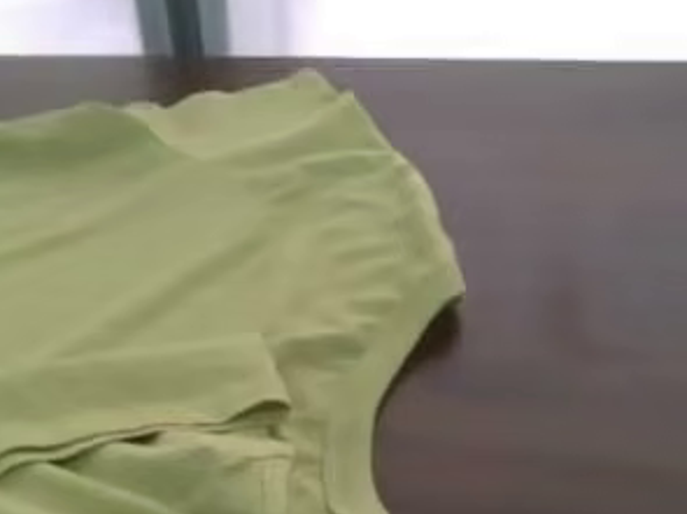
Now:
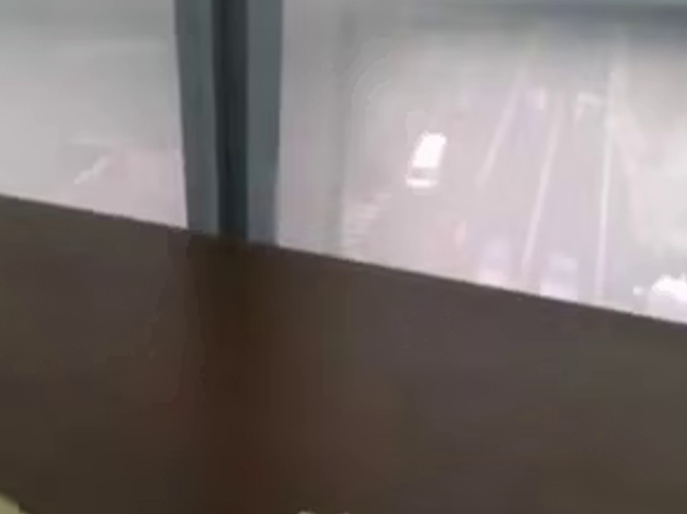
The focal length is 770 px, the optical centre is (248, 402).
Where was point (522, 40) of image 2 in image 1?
out of view
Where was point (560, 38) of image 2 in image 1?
out of view
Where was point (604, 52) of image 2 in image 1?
out of view
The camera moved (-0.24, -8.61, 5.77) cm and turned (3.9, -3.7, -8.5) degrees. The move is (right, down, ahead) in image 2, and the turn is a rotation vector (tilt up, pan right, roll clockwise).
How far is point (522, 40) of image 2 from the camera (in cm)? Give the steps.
Same point in image 1: out of view, so can't triangulate
Estimated depth ~ 47.4 cm
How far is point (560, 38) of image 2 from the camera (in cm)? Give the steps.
Same point in image 1: out of view, so can't triangulate
Estimated depth ~ 46.7 cm
